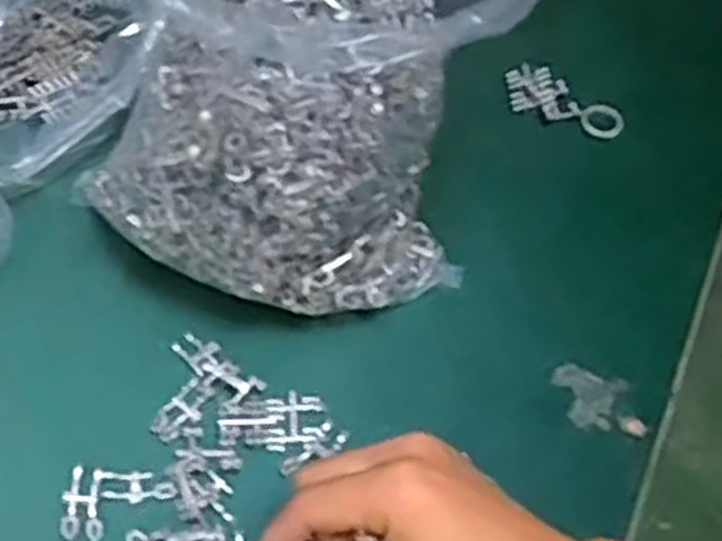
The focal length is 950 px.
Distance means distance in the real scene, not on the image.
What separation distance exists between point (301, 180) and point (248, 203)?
2.6 cm

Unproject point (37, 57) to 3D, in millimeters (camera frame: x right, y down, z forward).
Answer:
(-187, -123, 531)

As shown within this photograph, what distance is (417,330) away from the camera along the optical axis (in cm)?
48.7

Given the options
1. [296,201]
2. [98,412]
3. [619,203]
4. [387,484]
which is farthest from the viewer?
[619,203]

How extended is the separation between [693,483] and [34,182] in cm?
98.2

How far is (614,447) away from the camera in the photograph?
45.4 cm

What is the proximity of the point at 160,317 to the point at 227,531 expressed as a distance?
0.378 feet

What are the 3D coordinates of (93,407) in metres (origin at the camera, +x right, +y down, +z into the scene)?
(-0.125, 0.064, 0.438)

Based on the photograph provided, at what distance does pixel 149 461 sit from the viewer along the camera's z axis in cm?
42.7

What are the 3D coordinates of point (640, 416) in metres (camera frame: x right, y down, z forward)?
(0.129, 0.068, 0.467)

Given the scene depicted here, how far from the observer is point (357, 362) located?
469 mm

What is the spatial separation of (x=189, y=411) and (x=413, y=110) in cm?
17.1

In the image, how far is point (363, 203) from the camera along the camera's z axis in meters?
0.405

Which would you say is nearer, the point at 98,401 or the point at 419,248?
the point at 98,401

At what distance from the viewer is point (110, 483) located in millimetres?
418

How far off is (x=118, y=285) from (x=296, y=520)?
7.41 inches

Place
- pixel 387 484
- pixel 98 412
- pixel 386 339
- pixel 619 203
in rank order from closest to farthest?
pixel 387 484, pixel 98 412, pixel 386 339, pixel 619 203

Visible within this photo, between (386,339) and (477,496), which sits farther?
(386,339)

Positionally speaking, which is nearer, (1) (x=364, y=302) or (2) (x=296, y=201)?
(2) (x=296, y=201)

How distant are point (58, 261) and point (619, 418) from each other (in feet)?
0.936

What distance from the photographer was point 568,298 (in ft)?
1.663

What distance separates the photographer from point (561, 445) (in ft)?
1.512

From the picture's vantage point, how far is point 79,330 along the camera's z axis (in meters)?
0.460
